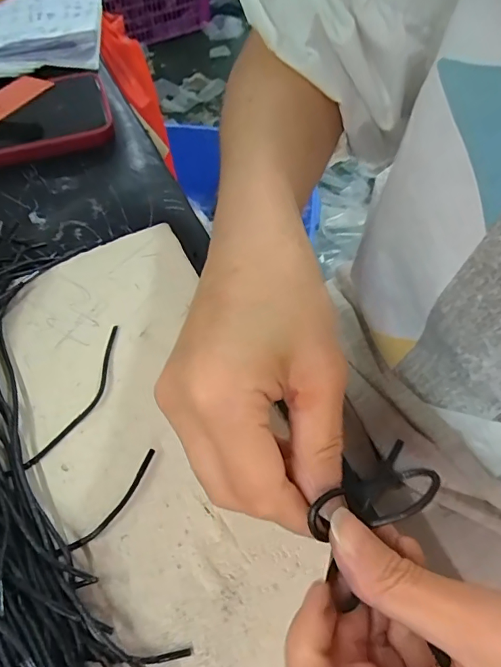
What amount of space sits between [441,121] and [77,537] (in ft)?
0.844

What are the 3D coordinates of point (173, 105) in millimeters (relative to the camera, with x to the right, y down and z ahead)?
(-282, -799, 1732)

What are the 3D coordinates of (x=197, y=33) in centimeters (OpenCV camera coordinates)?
(-23.4, -126.8, 212.1)

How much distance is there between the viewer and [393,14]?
0.246m

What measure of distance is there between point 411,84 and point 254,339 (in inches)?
7.53

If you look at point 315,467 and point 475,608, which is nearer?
point 475,608

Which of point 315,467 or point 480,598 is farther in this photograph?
point 315,467

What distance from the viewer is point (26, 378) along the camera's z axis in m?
0.259

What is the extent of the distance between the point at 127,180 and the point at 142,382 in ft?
0.624

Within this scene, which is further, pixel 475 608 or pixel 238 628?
pixel 238 628

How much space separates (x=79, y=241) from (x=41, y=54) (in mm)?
227

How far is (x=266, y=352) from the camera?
0.158m

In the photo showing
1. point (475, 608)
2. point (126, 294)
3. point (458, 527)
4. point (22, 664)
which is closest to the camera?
point (475, 608)

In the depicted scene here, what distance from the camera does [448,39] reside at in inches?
8.45

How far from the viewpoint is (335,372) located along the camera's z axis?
17.2 centimetres

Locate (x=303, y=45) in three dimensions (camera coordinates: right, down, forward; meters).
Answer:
(0.027, -0.153, 0.272)

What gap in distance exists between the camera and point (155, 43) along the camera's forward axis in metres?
2.017

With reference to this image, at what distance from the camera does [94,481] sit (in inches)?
8.96

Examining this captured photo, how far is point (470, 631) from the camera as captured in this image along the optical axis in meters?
0.130

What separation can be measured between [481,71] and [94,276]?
0.223m

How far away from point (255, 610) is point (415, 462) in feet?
0.614

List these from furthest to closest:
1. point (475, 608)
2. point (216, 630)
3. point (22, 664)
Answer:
point (216, 630) → point (22, 664) → point (475, 608)

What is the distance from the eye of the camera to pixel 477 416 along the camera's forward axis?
0.878 feet
